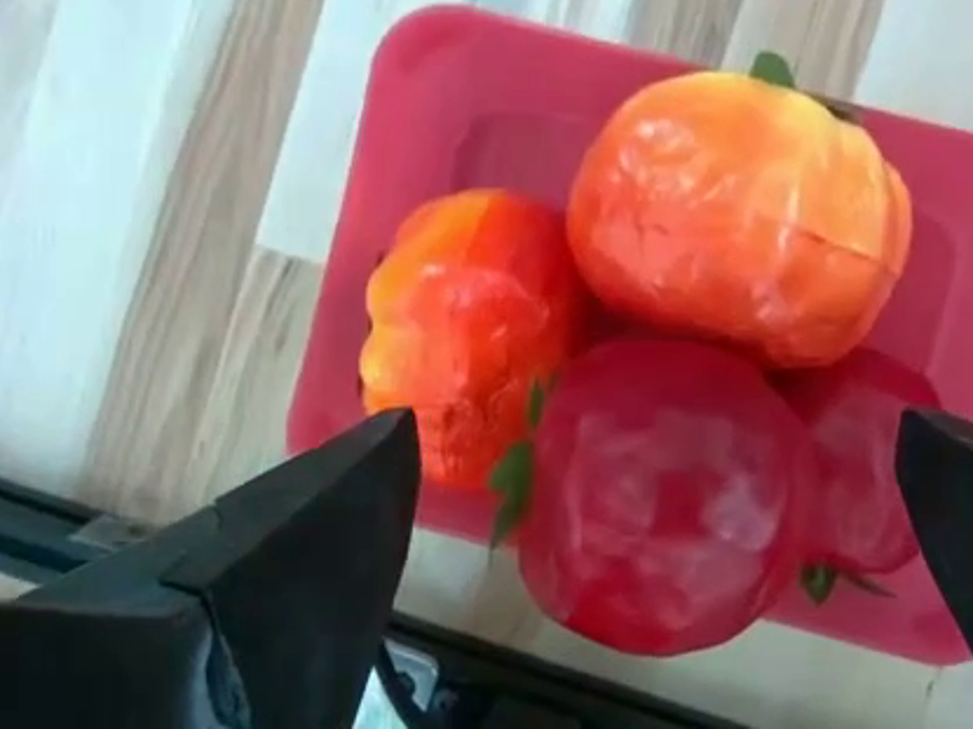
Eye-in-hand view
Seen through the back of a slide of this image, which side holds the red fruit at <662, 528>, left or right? left
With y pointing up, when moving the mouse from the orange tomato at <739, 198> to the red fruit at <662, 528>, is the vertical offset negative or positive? negative
